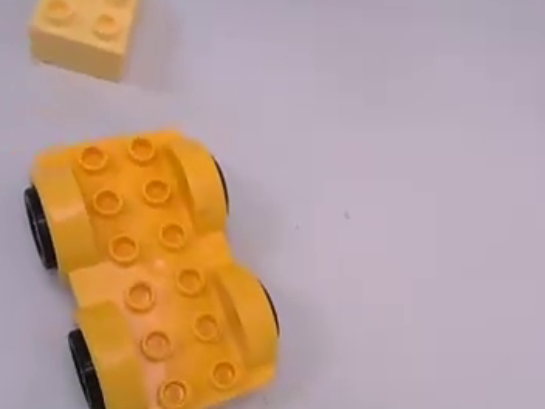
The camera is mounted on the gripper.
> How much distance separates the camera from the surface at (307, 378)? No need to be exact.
approximately 22 centimetres
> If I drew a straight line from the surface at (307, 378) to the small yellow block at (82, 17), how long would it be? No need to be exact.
approximately 15 centimetres
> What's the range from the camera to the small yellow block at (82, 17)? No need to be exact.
approximately 23 centimetres
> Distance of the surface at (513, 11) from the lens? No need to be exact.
approximately 34 centimetres
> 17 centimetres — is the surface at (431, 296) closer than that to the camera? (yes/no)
no
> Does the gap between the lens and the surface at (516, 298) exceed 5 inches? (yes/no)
yes
